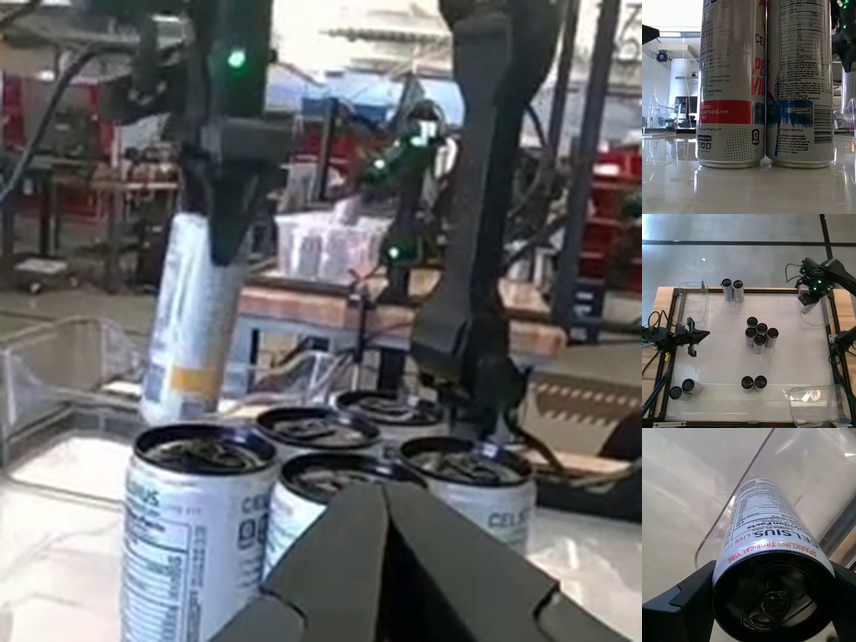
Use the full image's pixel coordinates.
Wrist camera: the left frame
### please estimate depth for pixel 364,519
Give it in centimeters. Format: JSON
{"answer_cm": 9.0}

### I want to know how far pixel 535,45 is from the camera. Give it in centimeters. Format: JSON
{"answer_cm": 67.4}

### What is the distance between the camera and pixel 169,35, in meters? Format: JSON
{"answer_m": 0.561}

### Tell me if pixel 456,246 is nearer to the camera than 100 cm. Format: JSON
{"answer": true}

